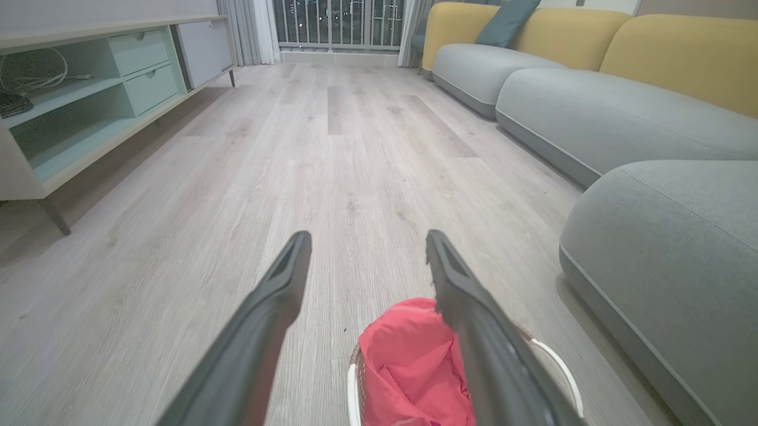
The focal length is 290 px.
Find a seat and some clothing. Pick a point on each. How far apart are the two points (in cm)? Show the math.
Seat: at (663, 236), depth ≈ 47.7 cm
Clothing: at (409, 364), depth ≈ 47.6 cm
Offset across the image ≈ 48.8 cm
Depth offset = 47.7 − 47.6 = 0.1 cm
Straight-line distance = √(offset across the image² + depth offset²) = √(48.8² + 0.1²) = 48.8 cm
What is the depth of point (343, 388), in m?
0.530
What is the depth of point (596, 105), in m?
1.107
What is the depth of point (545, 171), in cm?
132.6
